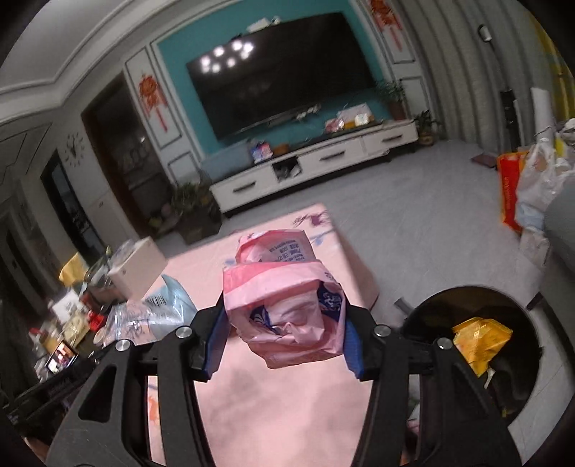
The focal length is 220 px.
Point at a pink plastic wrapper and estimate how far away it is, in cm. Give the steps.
Position in the image: (284, 302)
Edge pixels: (225, 308), (340, 287)
Span in pixels = sqrt((340 - 225)**2 + (308 - 287)**2) = 117 px
Real span ~ 5.5 cm
Distance = focal length * real span / span in pixels = 220 * 5.5 / 117 = 10.3 cm
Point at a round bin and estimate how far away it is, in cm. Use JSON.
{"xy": [434, 323], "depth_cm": 25.0}
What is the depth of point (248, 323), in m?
0.098
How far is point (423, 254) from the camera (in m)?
0.829
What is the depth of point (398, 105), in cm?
173.2
